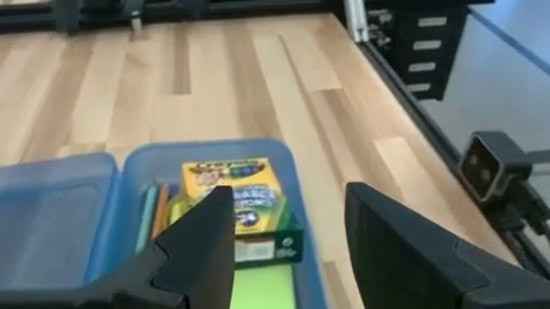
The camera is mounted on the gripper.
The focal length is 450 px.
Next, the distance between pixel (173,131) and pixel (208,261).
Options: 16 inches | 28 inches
16 inches
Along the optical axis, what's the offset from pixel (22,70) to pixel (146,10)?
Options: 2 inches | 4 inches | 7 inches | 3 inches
4 inches
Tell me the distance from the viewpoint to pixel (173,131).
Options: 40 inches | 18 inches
18 inches
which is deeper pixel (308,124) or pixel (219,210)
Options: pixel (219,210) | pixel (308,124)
pixel (308,124)
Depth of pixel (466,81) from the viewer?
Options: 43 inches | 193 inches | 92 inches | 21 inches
92 inches
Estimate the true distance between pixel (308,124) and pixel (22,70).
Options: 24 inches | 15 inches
15 inches
